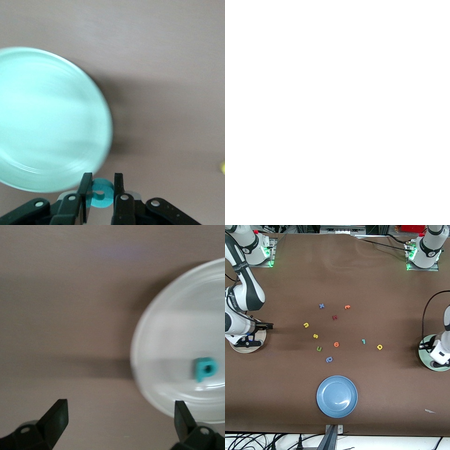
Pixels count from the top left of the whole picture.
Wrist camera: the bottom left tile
The straight-line distance between the gripper tips and the beige plate located at (x=171, y=318) is 3.9 in.
